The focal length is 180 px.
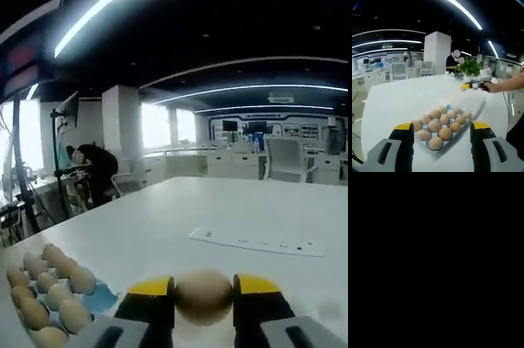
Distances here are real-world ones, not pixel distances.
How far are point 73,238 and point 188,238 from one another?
0.317 meters

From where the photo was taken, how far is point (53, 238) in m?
0.422

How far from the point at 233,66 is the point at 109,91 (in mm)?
2990

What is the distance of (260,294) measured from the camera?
69mm

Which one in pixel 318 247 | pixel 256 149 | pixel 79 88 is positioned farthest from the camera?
pixel 79 88

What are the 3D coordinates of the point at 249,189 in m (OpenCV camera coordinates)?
(0.310, 0.061, 0.699)

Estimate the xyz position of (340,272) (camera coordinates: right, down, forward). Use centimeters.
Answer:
(26.3, 15.6, 16.6)

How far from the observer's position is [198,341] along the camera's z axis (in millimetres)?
117

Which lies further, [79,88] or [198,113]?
[198,113]

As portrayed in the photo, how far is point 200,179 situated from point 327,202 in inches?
26.26

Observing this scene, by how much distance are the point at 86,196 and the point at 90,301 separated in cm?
215.9

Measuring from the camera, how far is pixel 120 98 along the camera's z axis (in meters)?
4.026

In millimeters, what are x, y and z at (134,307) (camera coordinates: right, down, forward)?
(-21, 60, 66)

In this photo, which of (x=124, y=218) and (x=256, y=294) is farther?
(x=124, y=218)

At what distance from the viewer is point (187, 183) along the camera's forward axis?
0.921 metres

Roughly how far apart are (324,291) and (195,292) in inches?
8.88

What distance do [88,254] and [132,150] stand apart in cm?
424.1

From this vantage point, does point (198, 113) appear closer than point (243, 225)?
No

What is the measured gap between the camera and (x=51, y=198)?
1781mm

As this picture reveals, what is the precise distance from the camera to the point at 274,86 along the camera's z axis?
14.517 feet

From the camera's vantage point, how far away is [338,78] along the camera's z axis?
2593 millimetres

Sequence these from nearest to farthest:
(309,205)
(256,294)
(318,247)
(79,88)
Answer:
(256,294) → (318,247) → (309,205) → (79,88)

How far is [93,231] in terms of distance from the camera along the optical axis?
461 mm
